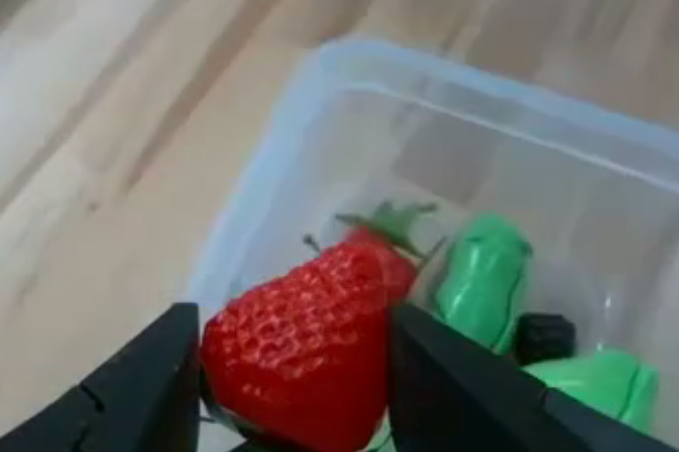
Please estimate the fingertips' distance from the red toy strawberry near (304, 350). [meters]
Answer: 0.013
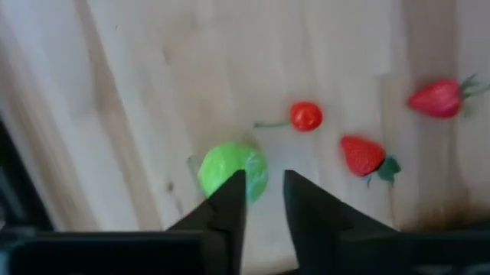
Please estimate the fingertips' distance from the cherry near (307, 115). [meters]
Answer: 0.093
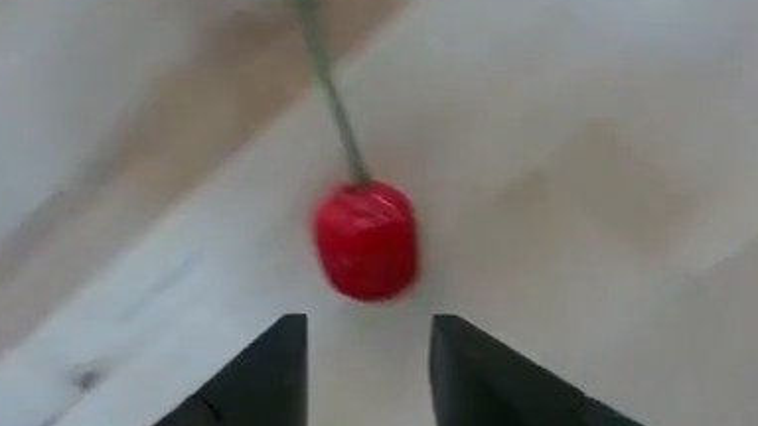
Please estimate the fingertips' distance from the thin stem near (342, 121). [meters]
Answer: 0.053
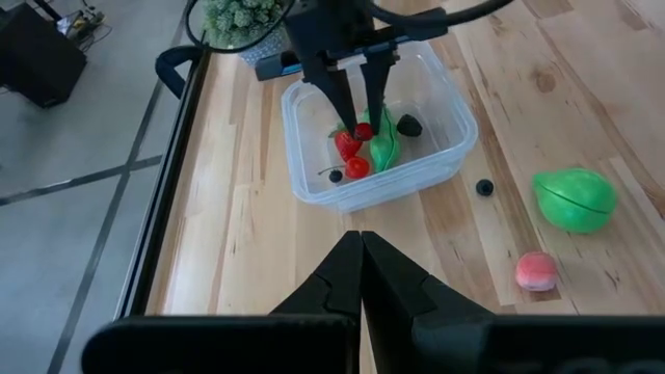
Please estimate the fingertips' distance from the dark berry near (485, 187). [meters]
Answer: 0.239
